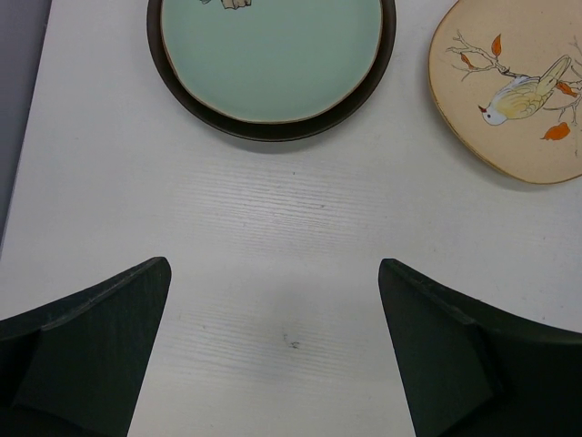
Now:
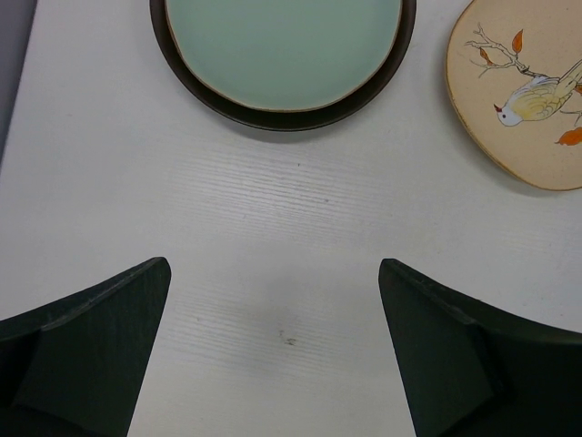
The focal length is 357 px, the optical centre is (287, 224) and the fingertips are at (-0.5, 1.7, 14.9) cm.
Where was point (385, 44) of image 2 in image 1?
[369, 55]
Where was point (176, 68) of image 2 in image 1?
[174, 89]
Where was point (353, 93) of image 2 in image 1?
[340, 102]
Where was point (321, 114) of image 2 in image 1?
[312, 123]
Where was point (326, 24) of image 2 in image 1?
[313, 40]
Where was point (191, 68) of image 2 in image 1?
[188, 88]
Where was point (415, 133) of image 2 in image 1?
[404, 137]
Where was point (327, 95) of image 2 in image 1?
[317, 105]
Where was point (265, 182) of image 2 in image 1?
[262, 191]
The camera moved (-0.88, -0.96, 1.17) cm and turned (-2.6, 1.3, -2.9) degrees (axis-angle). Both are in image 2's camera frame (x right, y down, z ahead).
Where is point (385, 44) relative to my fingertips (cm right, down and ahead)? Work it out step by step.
Same point in image 1: (369, 55)
Lens distortion: small
Without the rotation = (369, 55) rotated by (2.6, -1.3, 2.9) degrees = (371, 40)
Parallax in x = 371 - 385 = -14 px
Pixels from centre = 371 - 287 = 84 px
Depth = (focal length * move right - pixels from centre * move ahead) / parallax = (357 * (-0.88) - 84 * 1.17) / (-14) = (-314.16 - 98.28) / (-14) = -412.44 / (-14) = 29.5 cm
Right of the camera ~ 8.2 cm
Down from the camera ~ -15.1 cm
Offset = (right, down, depth) - fingertips = (8.2, -15.1, 29.5) - (-0.5, 1.7, 14.9) = (8.7, -16.8, 14.6) cm
Would closing now pinch that exact spot? no
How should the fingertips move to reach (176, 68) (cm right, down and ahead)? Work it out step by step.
Same point in image 1: (174, 89)
Lens distortion: small
Without the rotation = (174, 89) rotated by (2.6, -1.3, 2.9) degrees = (170, 63)
Parallax in x = 170 - 176 = -6 px, too small to triangulate
Depth by eye ~ 29.2 cm
Right of the camera = (x - centre x) * depth / focal length = (176 - 287) * 29.2 / 357 = -9.1 cm
Down from the camera = (y - centre y) * depth / focal length = (68 - 224) * 29.2 / 357 = -12.8 cm
Offset = (right, down, depth) - fingertips = (-9.1, -12.8, 29.2) - (-0.5, 1.7, 14.9) = (-8.6, -14.5, 14.3) cm
Would closing now pinch that exact spot? no
